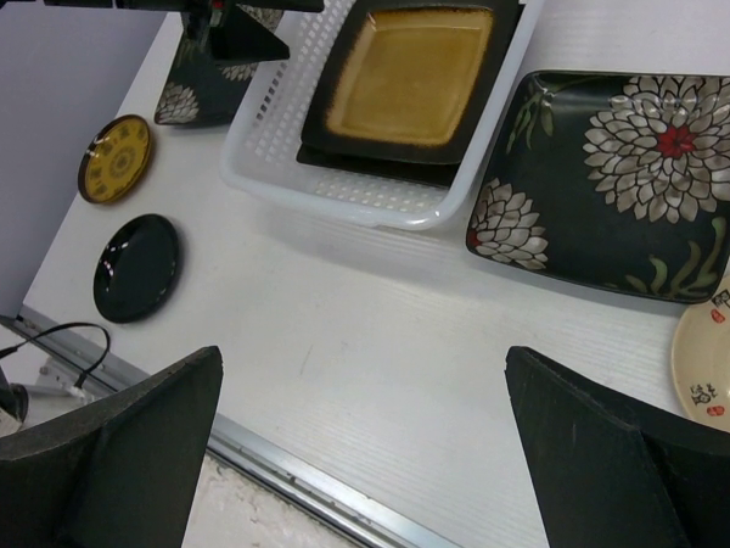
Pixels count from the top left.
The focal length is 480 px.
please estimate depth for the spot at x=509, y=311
40.9 centimeters
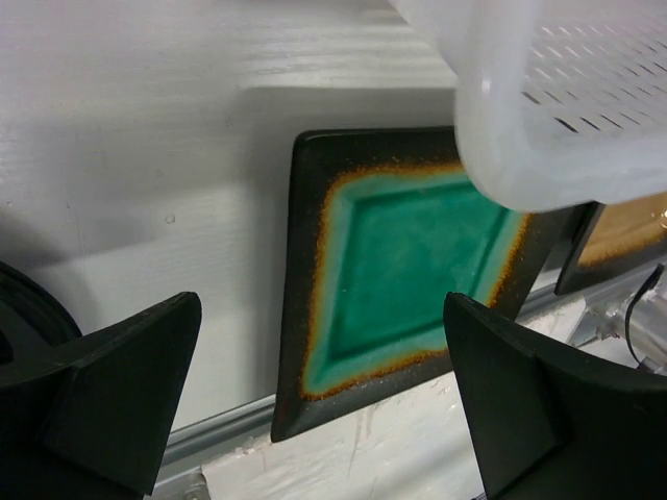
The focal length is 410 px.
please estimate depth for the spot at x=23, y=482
7.0 centimeters
